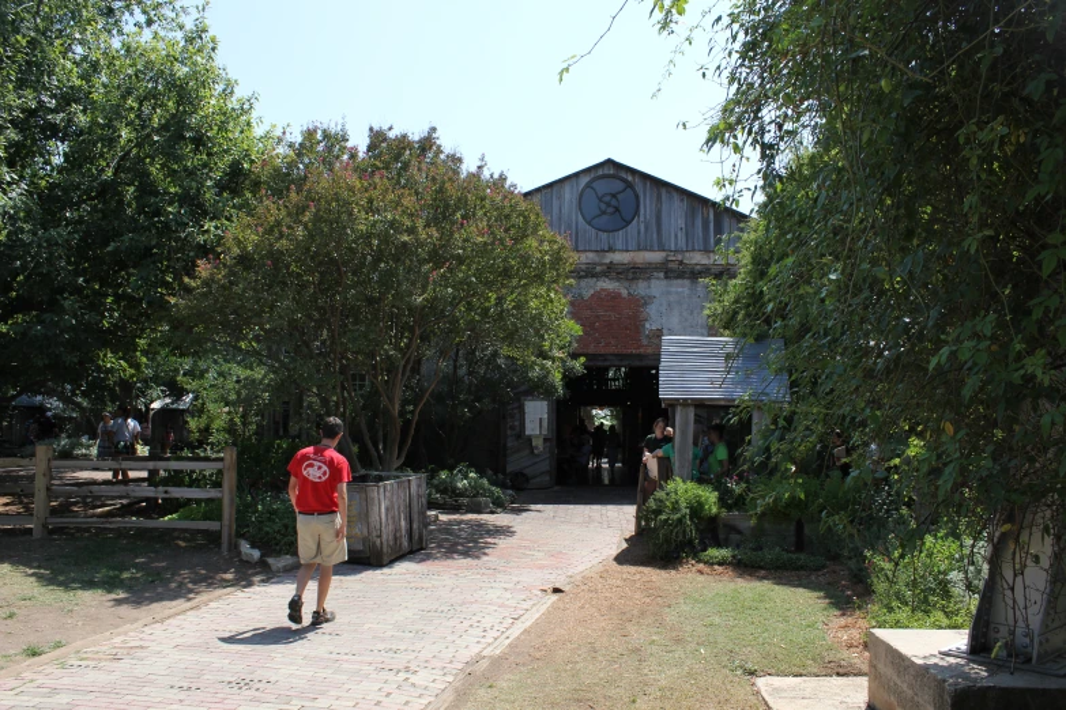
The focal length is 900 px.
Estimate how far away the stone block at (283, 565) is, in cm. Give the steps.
Edge pixels: (267, 566), (299, 562)
Actual size ≈ 36.6 cm
Size in the image = √((299 − 267)² + (566 − 562)²) = 32 px
Depth = focal length × actual size ÷ size in the image = 900 × 36.6 ÷ 32 = 1029.4 cm
